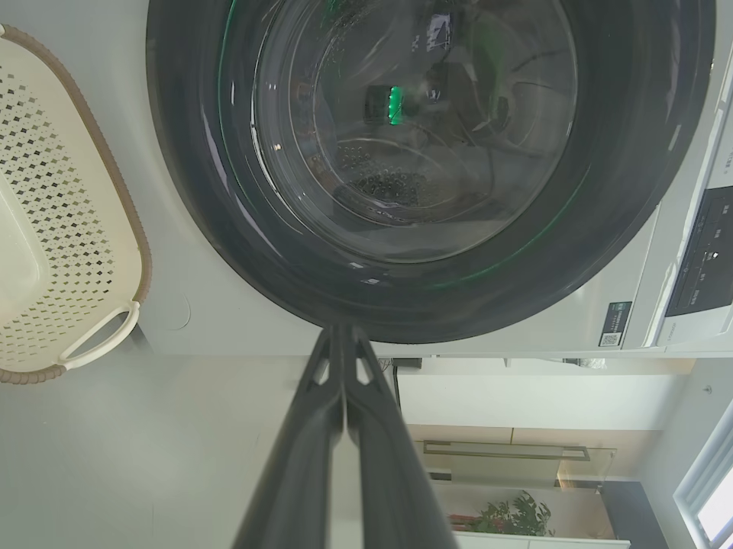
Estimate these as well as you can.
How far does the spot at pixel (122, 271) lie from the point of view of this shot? 16.9 inches
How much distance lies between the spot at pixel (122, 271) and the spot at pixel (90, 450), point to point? 11.8 inches
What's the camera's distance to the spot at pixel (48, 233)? 15.7 inches
